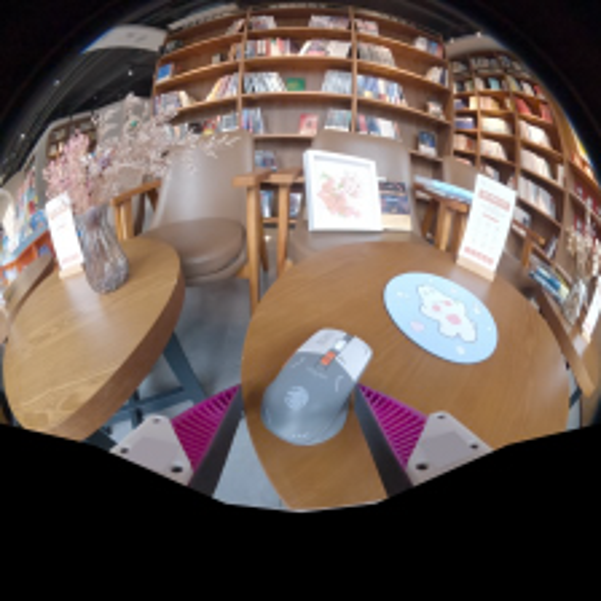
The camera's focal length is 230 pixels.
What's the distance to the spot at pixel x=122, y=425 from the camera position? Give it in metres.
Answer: 0.502 metres
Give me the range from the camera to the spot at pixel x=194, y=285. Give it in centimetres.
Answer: 66.9 centimetres
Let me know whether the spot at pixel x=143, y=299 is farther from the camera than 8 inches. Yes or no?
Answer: Yes
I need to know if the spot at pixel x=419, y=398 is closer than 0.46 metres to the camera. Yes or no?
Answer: Yes
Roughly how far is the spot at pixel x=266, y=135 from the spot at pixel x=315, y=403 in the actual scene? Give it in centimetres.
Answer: 185.0 centimetres
